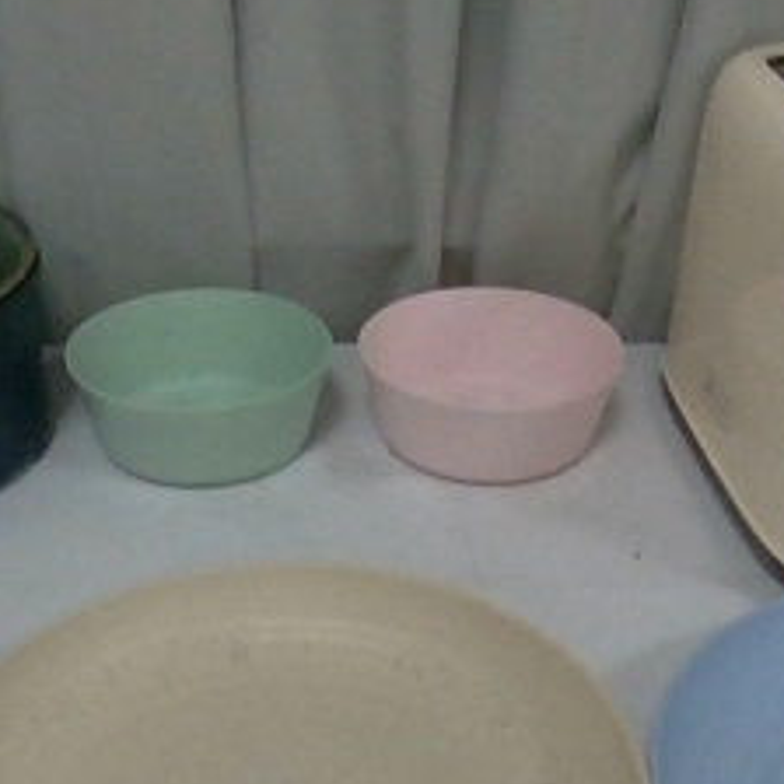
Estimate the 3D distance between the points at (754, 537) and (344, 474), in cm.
18.2
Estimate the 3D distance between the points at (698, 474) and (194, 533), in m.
0.227
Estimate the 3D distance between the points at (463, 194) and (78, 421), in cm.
21.1
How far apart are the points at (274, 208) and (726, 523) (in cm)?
25.6
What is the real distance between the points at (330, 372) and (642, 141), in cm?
18.1
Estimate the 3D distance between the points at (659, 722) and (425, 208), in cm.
30.4
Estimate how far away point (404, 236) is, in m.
0.657
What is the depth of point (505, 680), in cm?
46.6
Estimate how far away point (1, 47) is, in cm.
59.0
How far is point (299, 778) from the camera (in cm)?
43.4
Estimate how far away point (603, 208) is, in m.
0.650
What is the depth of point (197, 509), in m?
0.570
